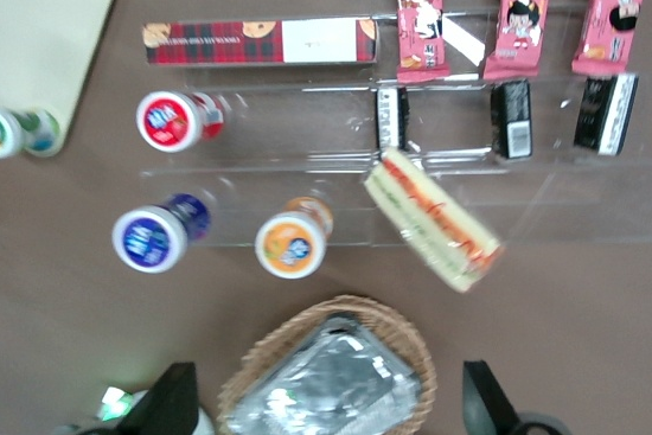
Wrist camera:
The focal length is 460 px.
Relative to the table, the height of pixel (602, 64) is 5.6 centimetres.
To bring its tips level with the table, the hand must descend 44.8 centimetres.
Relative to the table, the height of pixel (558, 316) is 0.0 centimetres.
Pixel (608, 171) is 0.0 centimetres above the table.
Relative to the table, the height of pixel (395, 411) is 7.2 centimetres.
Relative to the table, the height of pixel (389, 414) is 7.0 centimetres.
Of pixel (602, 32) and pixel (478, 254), pixel (478, 254) is higher.
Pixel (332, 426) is 5.7 centimetres above the table.
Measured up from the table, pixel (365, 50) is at 11.0 centimetres.
